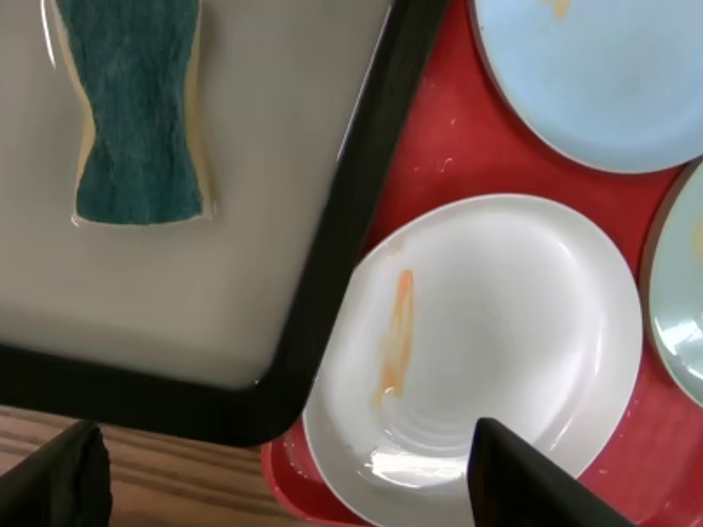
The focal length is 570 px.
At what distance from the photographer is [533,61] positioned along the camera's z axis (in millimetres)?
274

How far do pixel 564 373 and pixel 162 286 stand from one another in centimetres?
22.4

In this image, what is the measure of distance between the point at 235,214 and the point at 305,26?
0.283ft

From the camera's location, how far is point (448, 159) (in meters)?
0.276

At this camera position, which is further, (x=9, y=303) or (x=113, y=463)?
(x=113, y=463)

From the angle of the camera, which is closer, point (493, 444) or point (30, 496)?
point (30, 496)

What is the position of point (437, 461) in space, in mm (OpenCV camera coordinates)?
(46, 109, 320)

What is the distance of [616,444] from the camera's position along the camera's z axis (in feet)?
1.185

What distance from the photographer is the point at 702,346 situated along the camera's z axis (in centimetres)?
35.0

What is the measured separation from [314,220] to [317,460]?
0.117m

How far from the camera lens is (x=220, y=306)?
257mm

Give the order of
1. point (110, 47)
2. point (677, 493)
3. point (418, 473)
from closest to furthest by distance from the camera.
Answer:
1. point (110, 47)
2. point (418, 473)
3. point (677, 493)

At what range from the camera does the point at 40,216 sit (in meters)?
0.223

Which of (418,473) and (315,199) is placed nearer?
(315,199)

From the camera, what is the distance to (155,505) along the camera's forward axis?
278 mm

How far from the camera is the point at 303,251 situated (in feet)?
0.863

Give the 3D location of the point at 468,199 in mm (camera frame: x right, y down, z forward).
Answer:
(52, -29, 263)

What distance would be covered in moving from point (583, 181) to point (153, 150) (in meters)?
0.216

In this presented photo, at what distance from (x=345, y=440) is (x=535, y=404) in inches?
4.37

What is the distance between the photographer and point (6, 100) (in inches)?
8.17

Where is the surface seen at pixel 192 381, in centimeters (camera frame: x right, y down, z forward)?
(-7.5, 5.6, 26.1)

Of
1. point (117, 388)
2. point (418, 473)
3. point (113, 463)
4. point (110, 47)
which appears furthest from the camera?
point (418, 473)

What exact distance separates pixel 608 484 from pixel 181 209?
31.3cm
